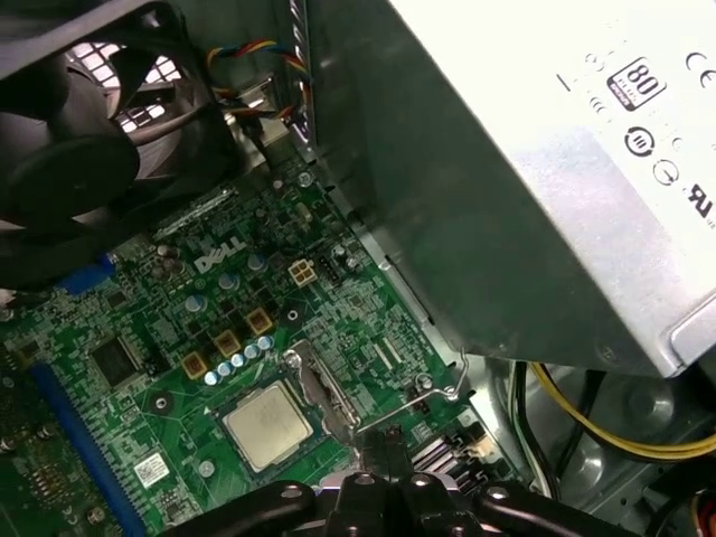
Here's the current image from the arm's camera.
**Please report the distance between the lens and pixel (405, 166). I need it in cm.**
About 13.9 centimetres

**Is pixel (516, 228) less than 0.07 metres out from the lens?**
No

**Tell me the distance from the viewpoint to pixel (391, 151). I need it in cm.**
About 14.3 centimetres

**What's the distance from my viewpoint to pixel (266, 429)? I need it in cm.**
About 20.7 centimetres

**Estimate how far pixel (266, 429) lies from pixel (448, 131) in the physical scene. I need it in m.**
About 0.161 metres

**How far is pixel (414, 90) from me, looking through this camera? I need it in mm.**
About 106 millimetres

